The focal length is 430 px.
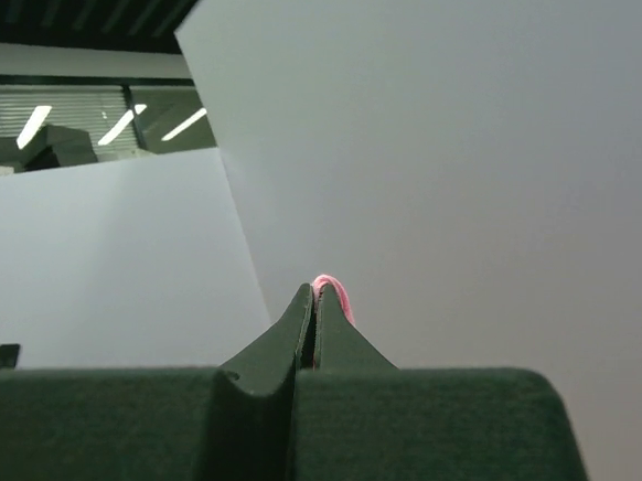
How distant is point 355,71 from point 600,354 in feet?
1.70

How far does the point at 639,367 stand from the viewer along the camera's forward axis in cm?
49.1

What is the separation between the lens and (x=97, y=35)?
290.0 centimetres

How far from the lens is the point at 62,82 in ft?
9.69

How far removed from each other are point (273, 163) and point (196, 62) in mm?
334

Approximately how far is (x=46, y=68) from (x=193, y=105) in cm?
97.2

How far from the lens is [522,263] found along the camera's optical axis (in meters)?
0.56

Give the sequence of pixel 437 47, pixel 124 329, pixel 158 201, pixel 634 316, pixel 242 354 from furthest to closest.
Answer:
pixel 158 201
pixel 124 329
pixel 437 47
pixel 634 316
pixel 242 354

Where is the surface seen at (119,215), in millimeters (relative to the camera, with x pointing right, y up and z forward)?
(-413, 51, 899)

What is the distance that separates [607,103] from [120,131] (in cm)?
321.7

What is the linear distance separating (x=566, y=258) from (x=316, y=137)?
44.7 cm

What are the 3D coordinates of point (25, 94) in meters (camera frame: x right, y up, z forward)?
(-1.911, 0.948, 2.827)

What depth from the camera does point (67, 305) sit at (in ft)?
2.70

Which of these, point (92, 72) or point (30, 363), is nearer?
point (30, 363)

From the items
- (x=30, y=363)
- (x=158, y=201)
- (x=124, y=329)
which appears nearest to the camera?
(x=30, y=363)

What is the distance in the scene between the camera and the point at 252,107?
88.3cm

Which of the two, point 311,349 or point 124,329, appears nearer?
point 311,349

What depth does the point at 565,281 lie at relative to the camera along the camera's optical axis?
0.53m

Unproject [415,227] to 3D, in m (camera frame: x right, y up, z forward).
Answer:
(0.146, 0.020, 0.666)

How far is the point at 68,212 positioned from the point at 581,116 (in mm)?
875

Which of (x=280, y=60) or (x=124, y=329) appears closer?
(x=280, y=60)

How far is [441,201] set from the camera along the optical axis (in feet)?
2.03

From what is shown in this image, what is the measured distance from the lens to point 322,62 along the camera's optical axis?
707mm
